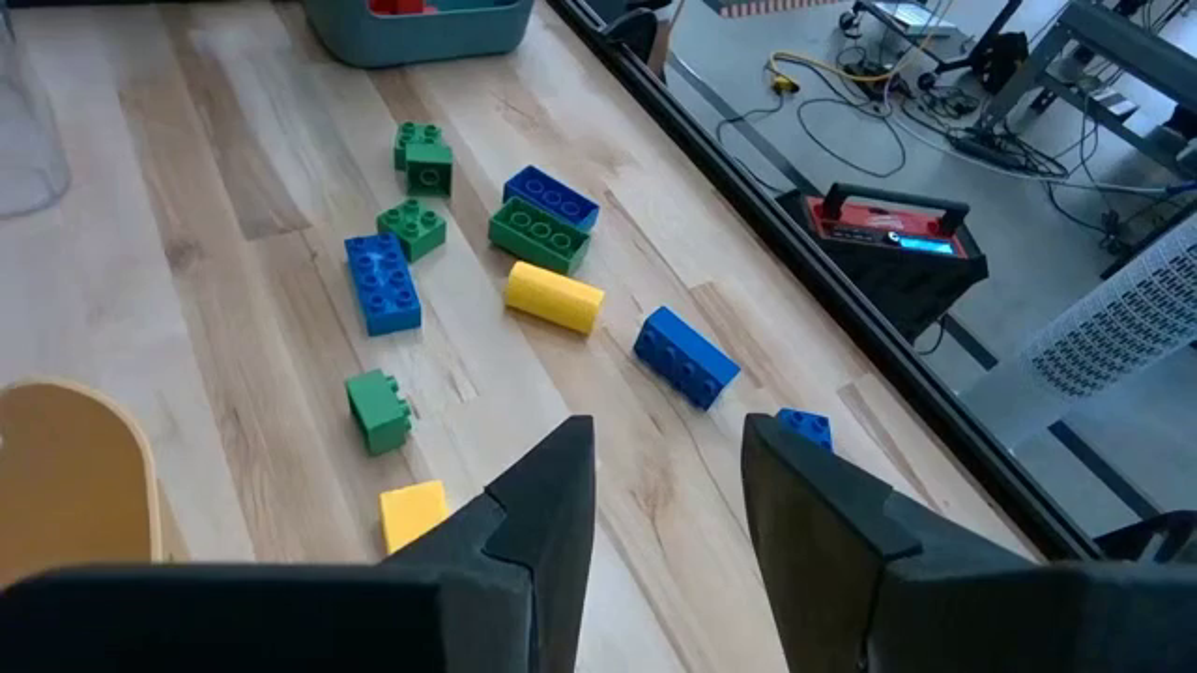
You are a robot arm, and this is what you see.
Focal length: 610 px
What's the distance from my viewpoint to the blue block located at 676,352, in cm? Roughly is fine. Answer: About 38 centimetres from the camera.
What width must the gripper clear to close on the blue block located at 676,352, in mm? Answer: roughly 33 millimetres
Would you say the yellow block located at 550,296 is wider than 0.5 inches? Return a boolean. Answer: true
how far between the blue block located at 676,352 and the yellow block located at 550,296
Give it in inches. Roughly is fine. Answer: About 3 inches apart.
